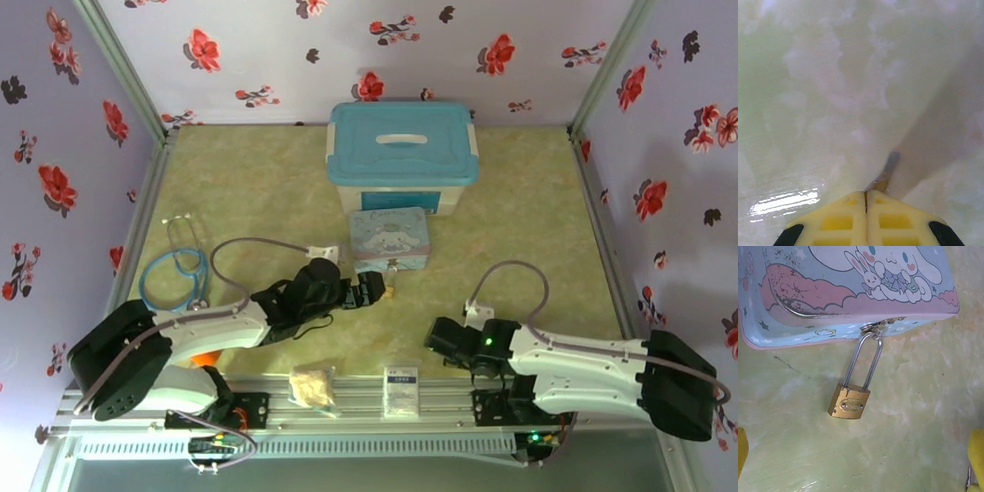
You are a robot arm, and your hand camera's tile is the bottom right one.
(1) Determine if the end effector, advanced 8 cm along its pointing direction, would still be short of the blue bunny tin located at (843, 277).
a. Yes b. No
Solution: b
